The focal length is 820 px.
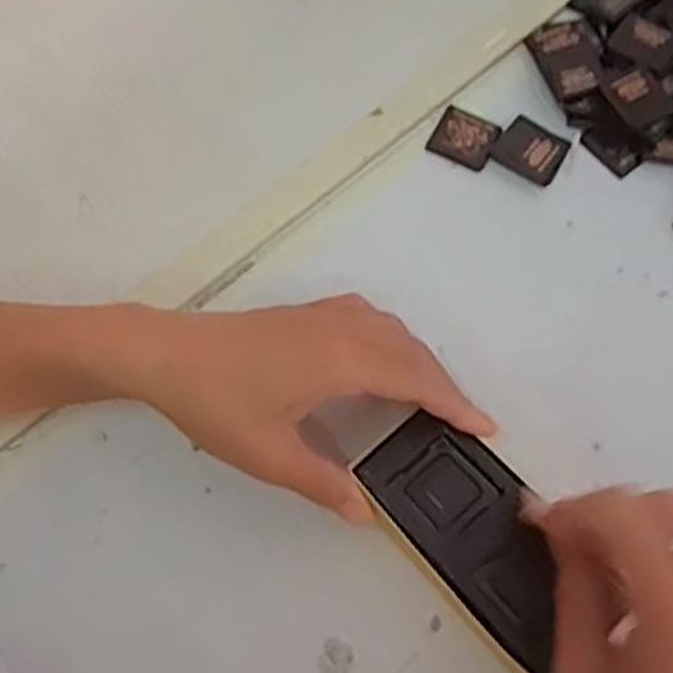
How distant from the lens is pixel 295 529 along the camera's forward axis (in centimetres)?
39.0

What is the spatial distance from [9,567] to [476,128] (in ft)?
1.09

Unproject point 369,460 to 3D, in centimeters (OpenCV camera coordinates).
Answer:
(1.4, 5.3, 37.2)

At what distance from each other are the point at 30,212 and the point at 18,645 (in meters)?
0.21

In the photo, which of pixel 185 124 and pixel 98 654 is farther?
pixel 185 124

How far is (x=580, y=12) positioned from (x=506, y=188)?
143 mm

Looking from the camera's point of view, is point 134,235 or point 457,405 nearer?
point 457,405

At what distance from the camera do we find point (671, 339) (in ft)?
1.43

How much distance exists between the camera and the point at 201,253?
43.1cm

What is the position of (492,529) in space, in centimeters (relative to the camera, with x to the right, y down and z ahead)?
(6.4, 7.9, 36.2)

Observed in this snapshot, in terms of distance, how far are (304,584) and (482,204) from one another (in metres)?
0.22

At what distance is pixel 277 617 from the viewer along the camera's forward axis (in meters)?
0.38

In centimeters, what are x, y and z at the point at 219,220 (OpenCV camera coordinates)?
(-6.4, -6.4, 43.9)

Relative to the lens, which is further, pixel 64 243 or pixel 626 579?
pixel 64 243

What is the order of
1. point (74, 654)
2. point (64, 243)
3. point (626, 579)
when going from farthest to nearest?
point (64, 243) → point (74, 654) → point (626, 579)

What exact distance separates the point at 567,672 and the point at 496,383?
0.498ft

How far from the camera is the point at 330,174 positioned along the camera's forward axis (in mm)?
456

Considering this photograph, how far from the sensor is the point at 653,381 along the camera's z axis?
426 millimetres

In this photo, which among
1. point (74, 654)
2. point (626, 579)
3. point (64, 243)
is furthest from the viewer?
point (64, 243)

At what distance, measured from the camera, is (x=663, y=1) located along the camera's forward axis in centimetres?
49.6

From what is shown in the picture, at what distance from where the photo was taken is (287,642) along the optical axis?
37.3 cm

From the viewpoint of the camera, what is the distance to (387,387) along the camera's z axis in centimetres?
35.1

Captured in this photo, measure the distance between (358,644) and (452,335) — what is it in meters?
0.15
